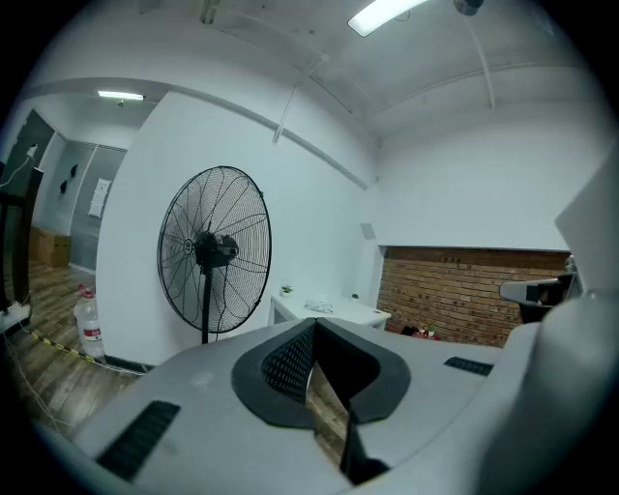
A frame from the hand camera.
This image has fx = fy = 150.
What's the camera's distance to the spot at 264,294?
3.4 ft
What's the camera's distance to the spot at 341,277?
4.9 ft
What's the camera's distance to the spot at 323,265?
4.4 ft
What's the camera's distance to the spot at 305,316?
2.5 ft
